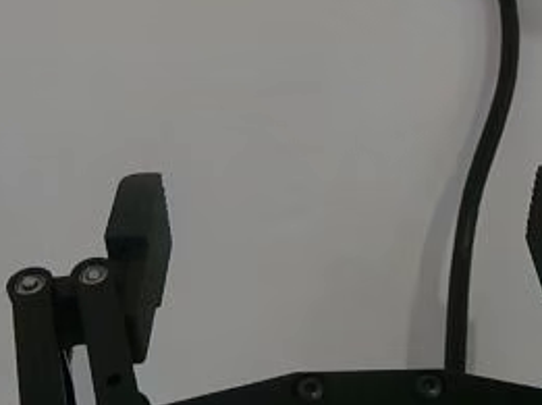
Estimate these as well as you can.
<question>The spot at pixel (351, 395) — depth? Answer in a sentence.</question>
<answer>The depth of the spot at pixel (351, 395) is 117 millimeters.</answer>
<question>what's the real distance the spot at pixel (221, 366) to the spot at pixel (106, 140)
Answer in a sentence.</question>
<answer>The straight-line distance between the spot at pixel (221, 366) and the spot at pixel (106, 140) is 98 millimeters.</answer>
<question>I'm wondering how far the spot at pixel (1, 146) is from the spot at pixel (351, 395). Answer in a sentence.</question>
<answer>The actual distance between the spot at pixel (351, 395) and the spot at pixel (1, 146) is close to 234 millimeters.</answer>
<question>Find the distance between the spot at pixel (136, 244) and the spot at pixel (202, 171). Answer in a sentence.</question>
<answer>The spot at pixel (136, 244) and the spot at pixel (202, 171) sit about 130 millimeters from each other.</answer>
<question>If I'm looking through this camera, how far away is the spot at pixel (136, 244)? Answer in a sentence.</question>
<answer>The spot at pixel (136, 244) has a depth from the camera of 160 millimeters.</answer>
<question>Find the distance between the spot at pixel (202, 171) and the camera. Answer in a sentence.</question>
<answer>The estimated depth of the spot at pixel (202, 171) from the camera is 289 millimeters.</answer>
